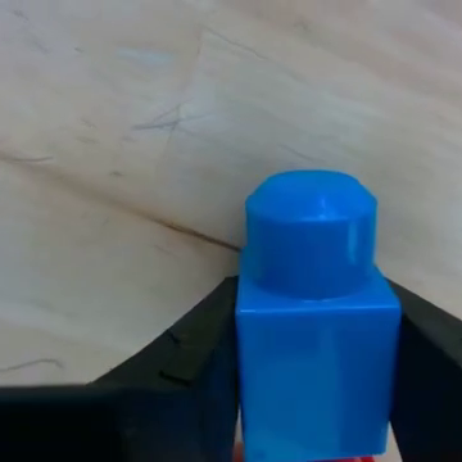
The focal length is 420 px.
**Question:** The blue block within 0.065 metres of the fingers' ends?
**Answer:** Yes.

